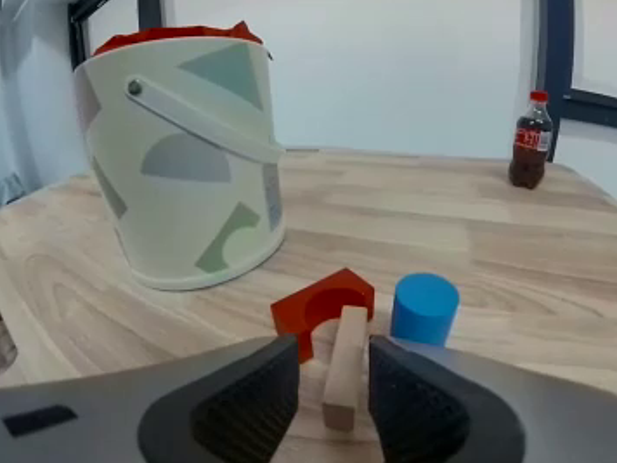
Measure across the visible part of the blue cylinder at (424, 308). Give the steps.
True size: about 2.8 cm
Endpoints: (392, 303), (456, 313)
Apparent size = sqrt((456 - 392)^2 + (313 - 303)^2) = 65 px
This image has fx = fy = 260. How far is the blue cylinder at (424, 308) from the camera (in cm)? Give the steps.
Depth = focal length * true size / apparent size = 260 * 2.8 / 65 = 11.2 cm
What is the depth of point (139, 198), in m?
0.168
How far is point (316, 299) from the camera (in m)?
0.163
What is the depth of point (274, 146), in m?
0.232
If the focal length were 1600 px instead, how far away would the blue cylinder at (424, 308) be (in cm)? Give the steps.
Depth = focal length * true size / apparent size = 1600 * 2.8 / 65 = 68.9 cm
